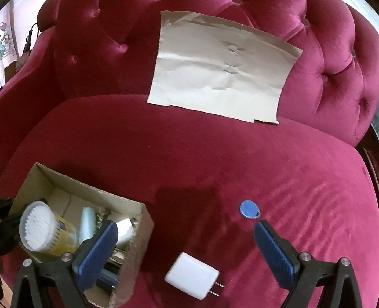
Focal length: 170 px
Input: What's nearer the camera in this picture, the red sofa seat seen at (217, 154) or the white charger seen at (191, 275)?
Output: Going with the white charger.
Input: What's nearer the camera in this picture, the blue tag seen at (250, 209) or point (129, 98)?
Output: Going with the blue tag seen at (250, 209).
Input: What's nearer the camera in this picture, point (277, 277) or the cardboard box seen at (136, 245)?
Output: Going with point (277, 277).
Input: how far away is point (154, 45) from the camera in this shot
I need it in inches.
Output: About 13.1 in.
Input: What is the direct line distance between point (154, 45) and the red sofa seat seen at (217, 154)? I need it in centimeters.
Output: Roughly 29.8 cm in a straight line.
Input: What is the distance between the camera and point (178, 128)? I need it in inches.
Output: Maybe 12.7 in.
